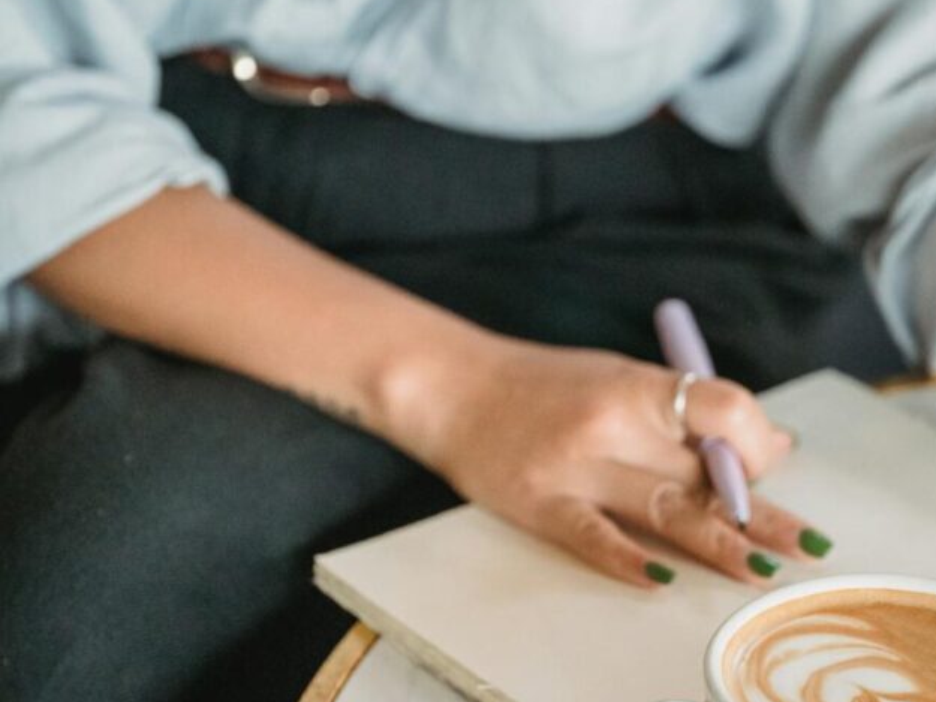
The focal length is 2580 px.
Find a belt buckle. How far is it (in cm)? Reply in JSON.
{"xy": [270, 89], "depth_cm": 111.3}
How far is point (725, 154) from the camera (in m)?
1.192
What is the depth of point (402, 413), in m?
0.939
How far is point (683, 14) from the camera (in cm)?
109.8
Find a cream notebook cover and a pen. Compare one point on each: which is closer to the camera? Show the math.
Cream notebook cover: pixel (661, 635), depth ≈ 80.6 cm
Pen: pixel (703, 367), depth ≈ 99.6 cm
Depths: 80.6 < 99.6
Closer to the camera: cream notebook cover
